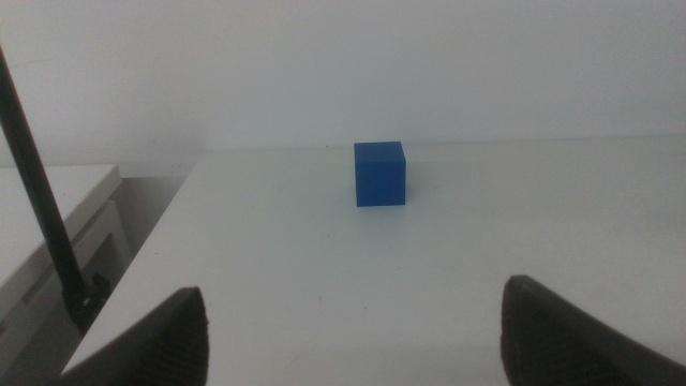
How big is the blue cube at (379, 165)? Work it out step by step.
True span ≈ 6.7 cm
Opposite edges: (379, 143), (381, 205)
Span in the image = √((381 - 379)² + (205 - 143)²) = 62 px
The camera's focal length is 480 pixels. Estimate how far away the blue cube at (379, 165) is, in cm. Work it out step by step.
Distance = focal length · true span / span in the image = 480 · 6.7 / 62 = 51.9 cm
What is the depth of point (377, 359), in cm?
32.2
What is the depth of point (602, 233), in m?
0.437
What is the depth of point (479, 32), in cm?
56.8
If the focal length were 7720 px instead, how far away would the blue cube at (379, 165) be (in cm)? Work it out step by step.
Distance = focal length · true span / span in the image = 7720 · 6.7 / 62 = 834.3 cm
